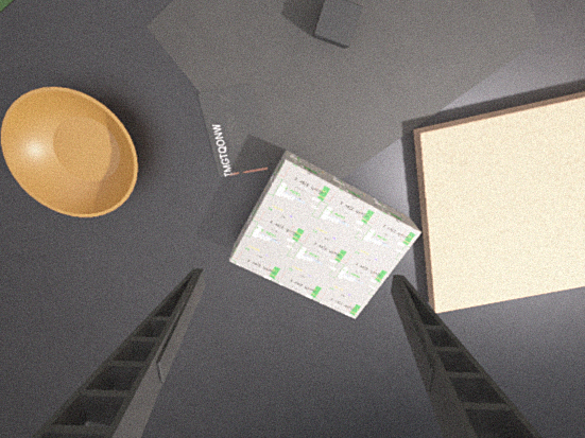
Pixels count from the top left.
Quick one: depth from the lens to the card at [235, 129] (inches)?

Approx. 14.2 inches.

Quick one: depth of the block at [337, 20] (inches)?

Approx. 11.6 inches.

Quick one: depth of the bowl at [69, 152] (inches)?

Approx. 14.5 inches.

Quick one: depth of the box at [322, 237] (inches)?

Approx. 14.3 inches.

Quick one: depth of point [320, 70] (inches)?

Approx. 13.3 inches.

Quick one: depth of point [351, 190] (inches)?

Approx. 14.3 inches.

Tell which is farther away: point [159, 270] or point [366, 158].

Point [159, 270].

